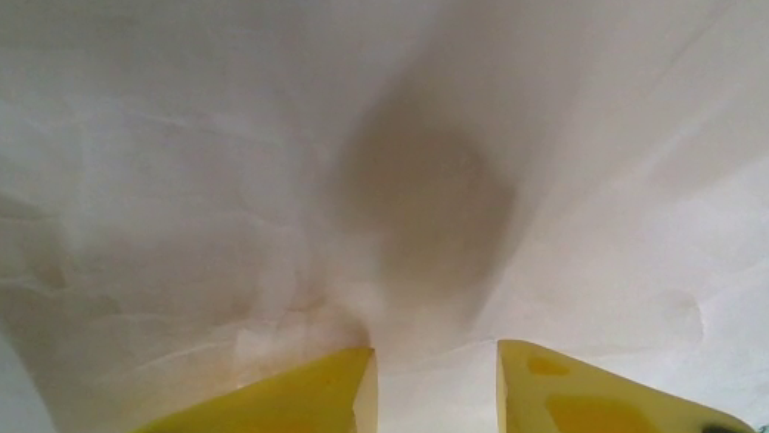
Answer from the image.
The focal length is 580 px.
Question: In this wrist-cam shot, should you move up or down to point straight at the paper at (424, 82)?
A) down
B) up
Answer: B

